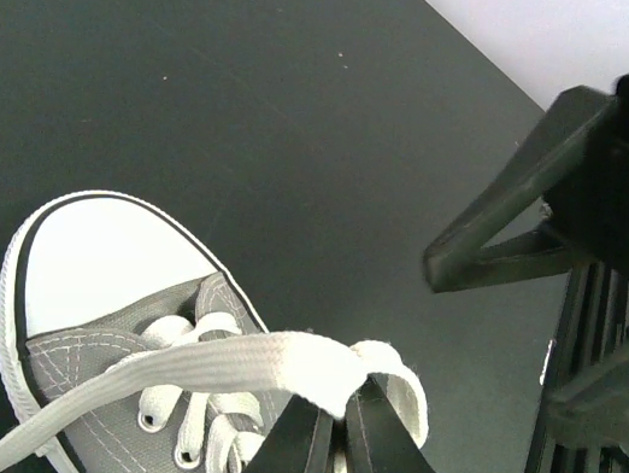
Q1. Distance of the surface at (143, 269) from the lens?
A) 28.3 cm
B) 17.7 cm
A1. B)

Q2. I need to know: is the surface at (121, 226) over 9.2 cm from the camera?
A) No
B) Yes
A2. B)

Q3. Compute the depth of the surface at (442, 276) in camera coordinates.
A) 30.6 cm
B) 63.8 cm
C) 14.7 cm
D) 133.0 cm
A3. C)

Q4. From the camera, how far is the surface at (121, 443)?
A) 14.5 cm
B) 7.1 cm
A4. A)

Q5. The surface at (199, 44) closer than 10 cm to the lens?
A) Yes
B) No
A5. B)

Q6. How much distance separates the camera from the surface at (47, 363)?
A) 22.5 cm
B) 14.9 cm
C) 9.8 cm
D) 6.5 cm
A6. B)

